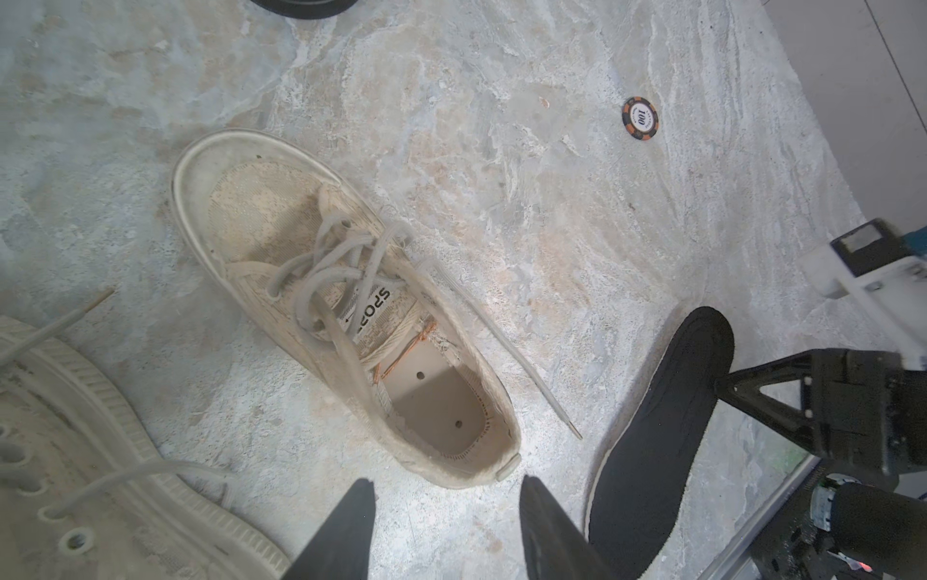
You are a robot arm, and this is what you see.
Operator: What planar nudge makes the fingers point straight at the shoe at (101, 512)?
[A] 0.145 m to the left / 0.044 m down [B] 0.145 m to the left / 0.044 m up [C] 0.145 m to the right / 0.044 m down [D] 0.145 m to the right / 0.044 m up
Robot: [A]
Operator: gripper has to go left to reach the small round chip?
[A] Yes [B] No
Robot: [B]
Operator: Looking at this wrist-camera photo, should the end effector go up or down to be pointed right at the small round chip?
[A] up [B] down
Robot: [A]
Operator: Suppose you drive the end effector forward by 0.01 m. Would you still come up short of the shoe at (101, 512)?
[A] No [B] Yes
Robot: [B]
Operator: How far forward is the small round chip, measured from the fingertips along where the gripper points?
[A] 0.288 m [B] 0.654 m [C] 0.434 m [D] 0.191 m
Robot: [A]
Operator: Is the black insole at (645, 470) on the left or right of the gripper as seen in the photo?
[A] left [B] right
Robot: [B]
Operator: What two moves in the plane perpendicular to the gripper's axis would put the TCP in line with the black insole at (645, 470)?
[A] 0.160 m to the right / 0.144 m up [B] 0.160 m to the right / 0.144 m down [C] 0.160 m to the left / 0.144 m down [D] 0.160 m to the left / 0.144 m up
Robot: [B]
